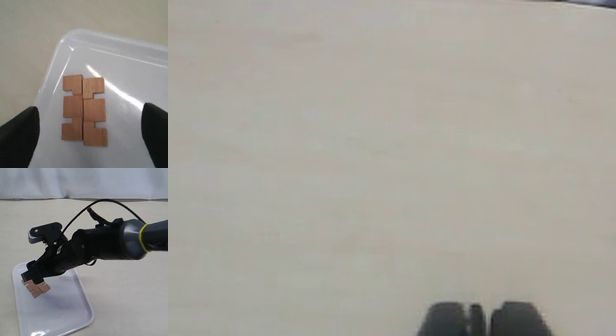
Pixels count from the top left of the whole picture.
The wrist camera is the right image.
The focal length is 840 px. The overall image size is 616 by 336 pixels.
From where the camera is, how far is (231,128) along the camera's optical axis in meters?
0.48

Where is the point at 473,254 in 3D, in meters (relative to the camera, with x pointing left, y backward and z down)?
(-0.040, -0.410, 0.043)

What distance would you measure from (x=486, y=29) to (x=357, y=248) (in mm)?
269

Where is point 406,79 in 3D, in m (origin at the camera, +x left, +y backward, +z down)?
(-0.010, -0.545, -0.057)

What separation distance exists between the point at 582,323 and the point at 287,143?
0.19 m

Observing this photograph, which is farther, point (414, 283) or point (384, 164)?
point (384, 164)

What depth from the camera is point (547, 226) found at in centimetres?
43.5

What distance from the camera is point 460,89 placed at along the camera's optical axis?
0.54 m

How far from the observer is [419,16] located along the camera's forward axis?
62.3cm

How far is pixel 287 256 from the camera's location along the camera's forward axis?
15.66 inches

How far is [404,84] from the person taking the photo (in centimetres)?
53.9

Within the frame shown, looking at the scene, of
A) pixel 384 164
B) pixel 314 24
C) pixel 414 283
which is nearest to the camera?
pixel 414 283

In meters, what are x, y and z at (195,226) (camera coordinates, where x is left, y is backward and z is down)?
(0.090, -0.409, 0.027)

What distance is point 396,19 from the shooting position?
2.011 ft

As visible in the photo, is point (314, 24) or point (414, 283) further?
point (314, 24)

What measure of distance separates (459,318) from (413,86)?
0.43 m

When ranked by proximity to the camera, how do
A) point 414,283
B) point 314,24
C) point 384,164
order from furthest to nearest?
point 314,24
point 384,164
point 414,283

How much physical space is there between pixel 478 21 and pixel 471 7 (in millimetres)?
22

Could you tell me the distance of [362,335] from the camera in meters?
0.36

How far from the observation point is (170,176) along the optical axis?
43.8 cm

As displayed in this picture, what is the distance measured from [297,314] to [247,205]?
0.259ft

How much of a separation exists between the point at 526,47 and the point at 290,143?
216mm
